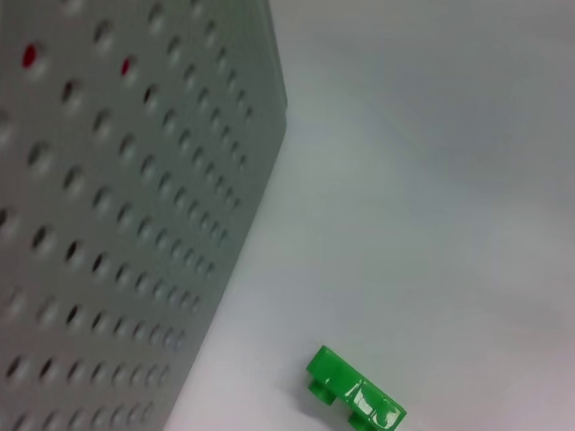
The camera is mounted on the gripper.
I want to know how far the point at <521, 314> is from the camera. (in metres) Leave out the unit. 0.199
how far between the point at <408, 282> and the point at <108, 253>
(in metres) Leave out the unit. 0.118
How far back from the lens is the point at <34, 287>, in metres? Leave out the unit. 0.097
